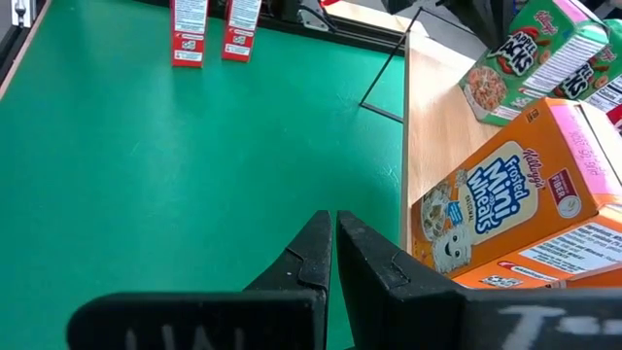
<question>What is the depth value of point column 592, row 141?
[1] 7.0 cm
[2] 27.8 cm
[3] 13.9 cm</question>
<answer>[3] 13.9 cm</answer>
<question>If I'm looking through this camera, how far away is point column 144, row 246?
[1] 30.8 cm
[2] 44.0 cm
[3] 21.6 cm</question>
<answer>[1] 30.8 cm</answer>
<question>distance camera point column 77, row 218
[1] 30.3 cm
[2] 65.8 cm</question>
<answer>[1] 30.3 cm</answer>
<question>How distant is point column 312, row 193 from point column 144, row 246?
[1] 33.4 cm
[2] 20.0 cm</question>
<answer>[2] 20.0 cm</answer>
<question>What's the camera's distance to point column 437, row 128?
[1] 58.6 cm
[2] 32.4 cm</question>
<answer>[2] 32.4 cm</answer>
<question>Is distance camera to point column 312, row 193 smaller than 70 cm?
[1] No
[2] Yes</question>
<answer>[2] Yes</answer>
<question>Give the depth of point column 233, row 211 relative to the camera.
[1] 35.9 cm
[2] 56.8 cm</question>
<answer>[1] 35.9 cm</answer>
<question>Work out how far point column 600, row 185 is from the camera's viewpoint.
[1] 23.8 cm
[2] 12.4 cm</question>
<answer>[2] 12.4 cm</answer>
